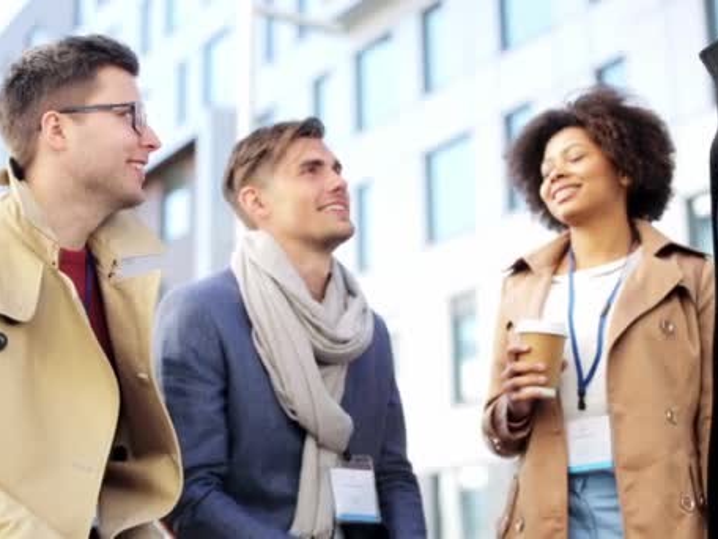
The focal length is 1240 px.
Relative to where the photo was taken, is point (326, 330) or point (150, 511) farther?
point (326, 330)

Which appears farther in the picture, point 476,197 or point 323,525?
point 476,197

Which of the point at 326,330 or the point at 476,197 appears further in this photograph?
the point at 476,197

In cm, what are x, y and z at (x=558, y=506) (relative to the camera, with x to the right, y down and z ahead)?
(51, 61, 319)

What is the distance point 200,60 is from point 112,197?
2025 cm

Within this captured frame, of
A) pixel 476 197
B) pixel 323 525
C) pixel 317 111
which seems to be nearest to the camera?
pixel 323 525

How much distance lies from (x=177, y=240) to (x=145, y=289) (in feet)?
68.4

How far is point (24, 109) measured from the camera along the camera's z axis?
113 inches

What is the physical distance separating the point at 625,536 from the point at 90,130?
1.62 metres

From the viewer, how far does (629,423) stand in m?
3.16

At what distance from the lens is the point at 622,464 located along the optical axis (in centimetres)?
312

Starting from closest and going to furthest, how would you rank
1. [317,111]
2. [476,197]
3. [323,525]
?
[323,525] < [476,197] < [317,111]

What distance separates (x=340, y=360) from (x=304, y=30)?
678 inches

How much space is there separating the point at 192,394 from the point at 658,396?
1.18 m

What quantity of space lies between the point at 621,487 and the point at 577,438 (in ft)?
0.63

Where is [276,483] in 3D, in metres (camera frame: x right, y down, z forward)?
(-0.21, 0.54, 3.15)

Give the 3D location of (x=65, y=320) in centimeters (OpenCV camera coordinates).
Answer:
(-61, 11, 257)

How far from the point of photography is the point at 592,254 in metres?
3.54

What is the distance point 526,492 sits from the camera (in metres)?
3.27

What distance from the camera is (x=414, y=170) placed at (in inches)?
673

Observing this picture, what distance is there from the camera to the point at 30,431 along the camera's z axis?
2.41 meters

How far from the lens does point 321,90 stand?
19.4 meters

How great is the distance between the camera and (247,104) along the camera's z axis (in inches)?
273
